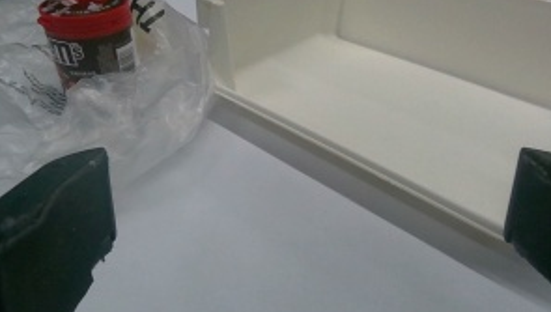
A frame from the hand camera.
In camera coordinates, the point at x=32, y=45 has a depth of 38 cm.
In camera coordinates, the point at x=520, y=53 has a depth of 33 cm.
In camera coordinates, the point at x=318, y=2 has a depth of 41 cm.
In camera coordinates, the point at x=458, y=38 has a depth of 36 cm.
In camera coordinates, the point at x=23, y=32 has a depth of 41 cm.
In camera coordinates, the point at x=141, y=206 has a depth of 24 cm.
